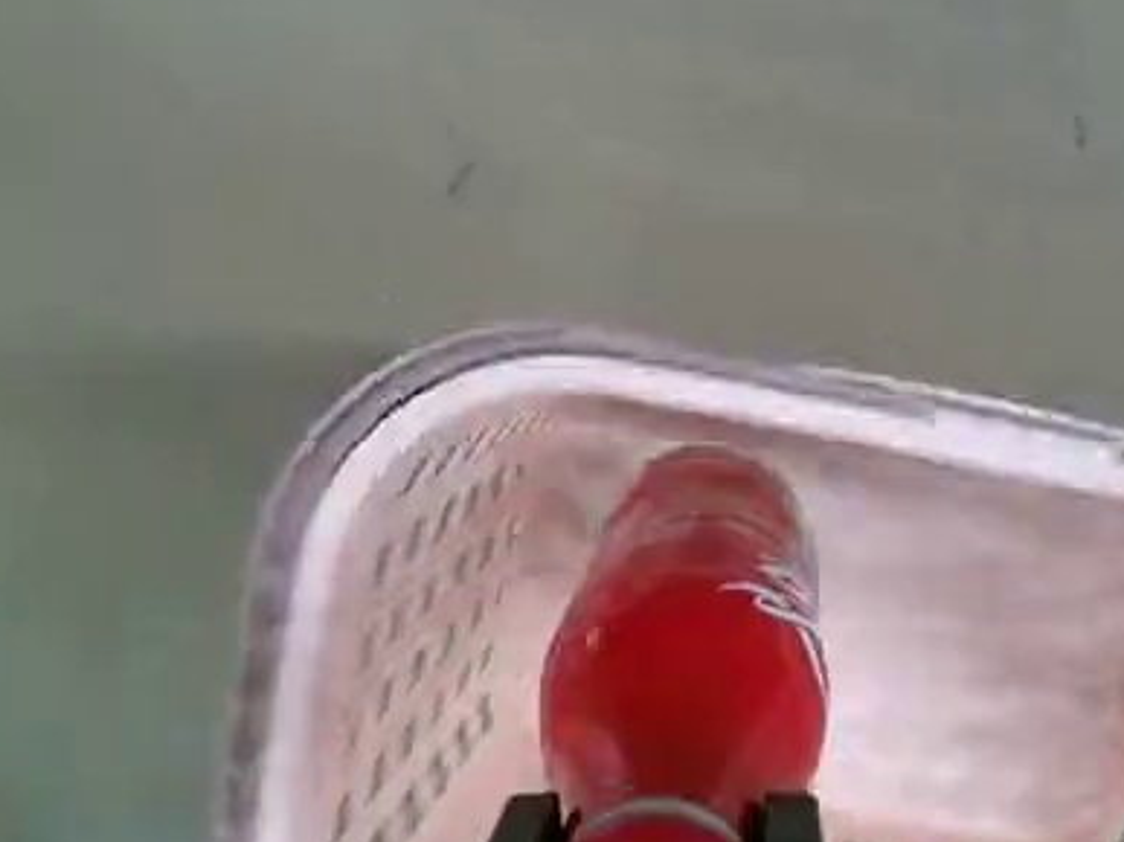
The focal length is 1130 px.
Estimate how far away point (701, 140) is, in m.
0.374
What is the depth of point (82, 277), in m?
0.392
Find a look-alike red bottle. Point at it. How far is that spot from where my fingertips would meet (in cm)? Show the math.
Where the fingertips would meet: pixel (668, 840), depth ≈ 15.6 cm
Look-alike red bottle: pixel (683, 695), depth ≈ 16.6 cm
Ahead = object depth - fingertip depth = 16.6 - 15.6 = 1.0 cm
Right of the fingertips ≈ 0.2 cm
Down from the fingertips ≈ -1.8 cm
Straight-line distance = sqrt(ahead^2 + right^2 + down^2) = sqrt(1.0^2 + 0.2^2 + (-1.8)^2) = 2.1 cm
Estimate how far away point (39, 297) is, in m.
0.394
